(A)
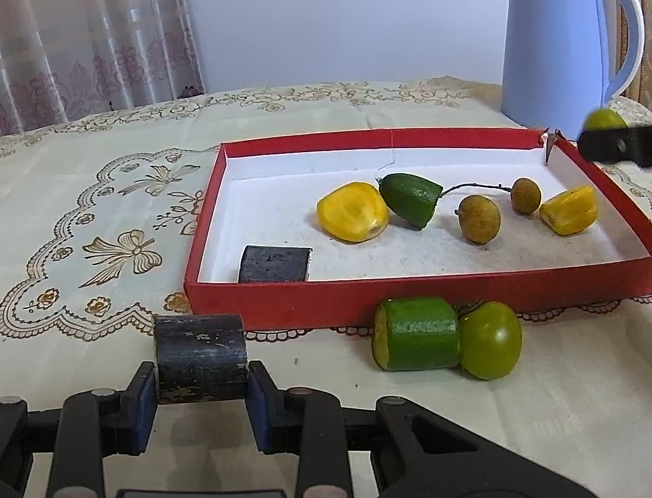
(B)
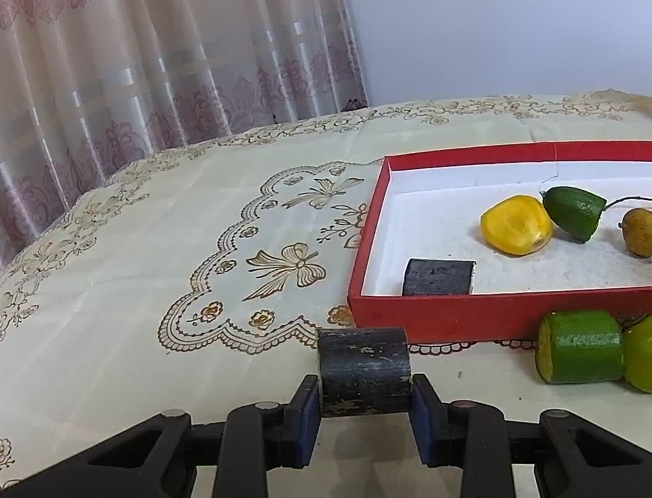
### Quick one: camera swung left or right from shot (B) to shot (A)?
right

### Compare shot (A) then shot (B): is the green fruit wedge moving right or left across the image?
right

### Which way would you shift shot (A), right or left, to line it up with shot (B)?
right

